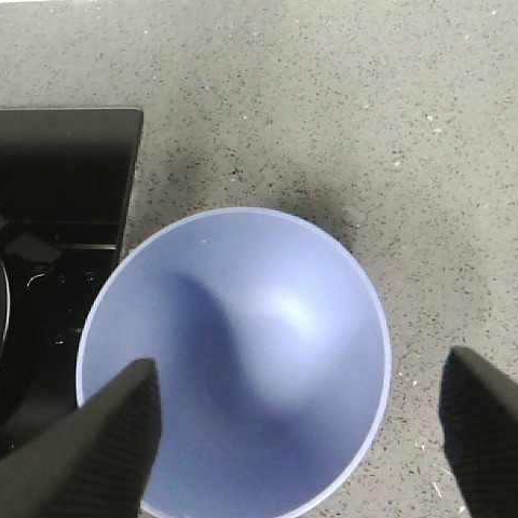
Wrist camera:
* **the light blue bowl @ (x=259, y=318) lateral side vs the fingertips:** Left
* **forward fingertip travel left to the light blue bowl @ (x=259, y=318):** 7.1 inches
